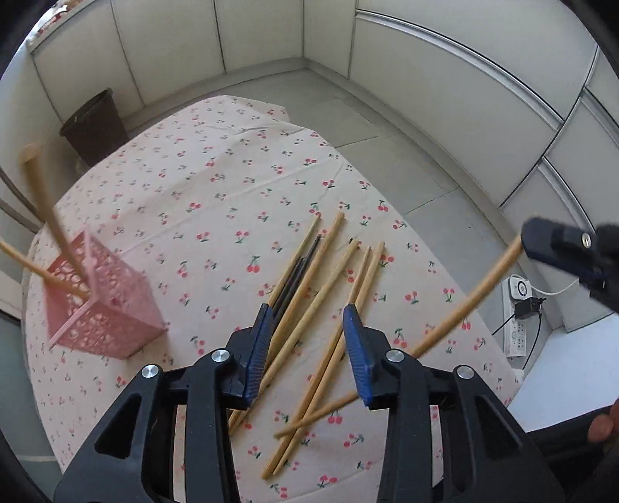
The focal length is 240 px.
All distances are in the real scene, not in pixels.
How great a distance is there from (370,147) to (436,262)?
0.583 metres

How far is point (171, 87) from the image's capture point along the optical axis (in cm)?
73.6

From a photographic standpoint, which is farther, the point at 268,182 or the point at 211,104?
the point at 211,104

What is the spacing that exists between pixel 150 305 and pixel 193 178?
0.161 m

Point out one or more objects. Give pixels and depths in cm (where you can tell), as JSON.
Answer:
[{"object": "dark waste bin", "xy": [93, 128]}, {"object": "power strip", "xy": [518, 325]}, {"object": "cherry-print tablecloth", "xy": [216, 185], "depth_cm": 26.2}, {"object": "pink perforated basket", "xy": [100, 301]}]

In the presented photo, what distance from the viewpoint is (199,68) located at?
734 mm

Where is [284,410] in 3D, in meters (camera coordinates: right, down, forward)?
(-0.020, 0.129, 0.163)

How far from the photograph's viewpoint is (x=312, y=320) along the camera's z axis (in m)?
0.198

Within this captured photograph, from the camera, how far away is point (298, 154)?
29.2 cm

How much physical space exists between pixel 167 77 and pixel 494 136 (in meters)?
1.201

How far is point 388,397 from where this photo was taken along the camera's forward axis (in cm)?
6.4

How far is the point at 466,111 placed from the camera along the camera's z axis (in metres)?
0.436

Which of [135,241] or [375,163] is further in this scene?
[375,163]

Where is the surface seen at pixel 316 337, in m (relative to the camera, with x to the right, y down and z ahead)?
(0.005, 0.071, 0.192)

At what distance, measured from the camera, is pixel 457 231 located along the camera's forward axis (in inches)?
21.84

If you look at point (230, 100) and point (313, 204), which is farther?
point (230, 100)

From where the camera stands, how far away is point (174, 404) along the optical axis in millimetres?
63

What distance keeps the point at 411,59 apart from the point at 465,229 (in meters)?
0.523
